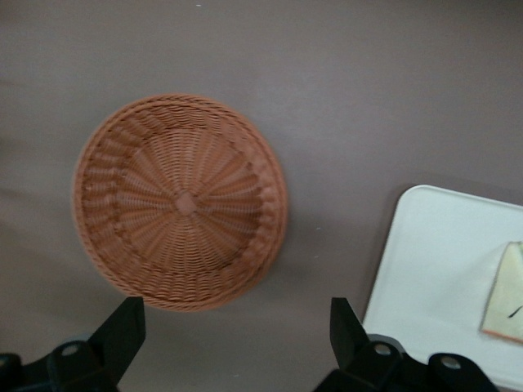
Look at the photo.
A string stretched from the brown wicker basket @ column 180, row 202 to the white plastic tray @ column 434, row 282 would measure 39.1 cm.
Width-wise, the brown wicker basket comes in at 29.0 cm.
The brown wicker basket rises 5.8 cm from the work surface.
